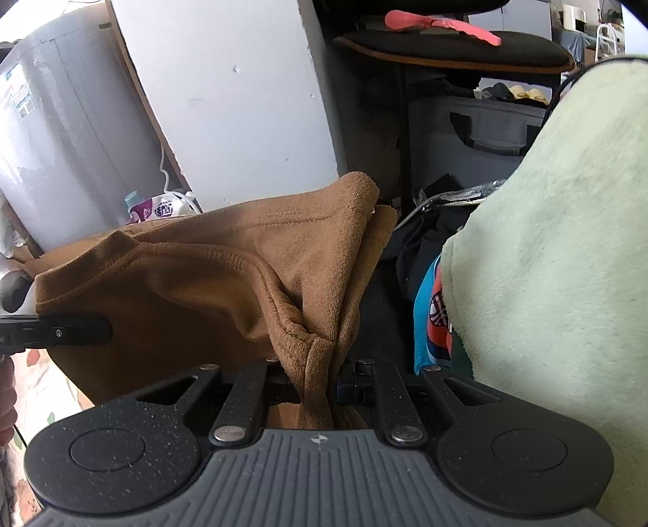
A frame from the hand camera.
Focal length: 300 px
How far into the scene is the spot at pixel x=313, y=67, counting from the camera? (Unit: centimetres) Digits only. 30.9
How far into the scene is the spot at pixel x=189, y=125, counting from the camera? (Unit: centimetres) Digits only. 36.4
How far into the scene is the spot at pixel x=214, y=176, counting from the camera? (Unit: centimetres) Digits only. 43.1
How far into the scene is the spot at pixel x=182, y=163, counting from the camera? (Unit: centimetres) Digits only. 41.1
